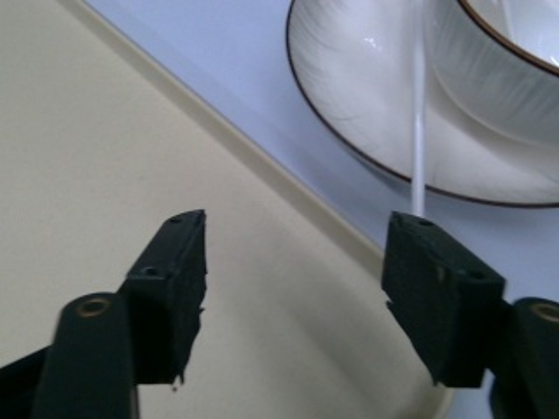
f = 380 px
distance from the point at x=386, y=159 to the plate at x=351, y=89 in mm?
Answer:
44 millimeters
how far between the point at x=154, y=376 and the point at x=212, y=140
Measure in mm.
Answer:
137 millimeters
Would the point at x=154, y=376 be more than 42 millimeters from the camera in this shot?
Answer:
yes
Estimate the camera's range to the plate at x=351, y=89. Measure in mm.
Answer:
196 millimeters
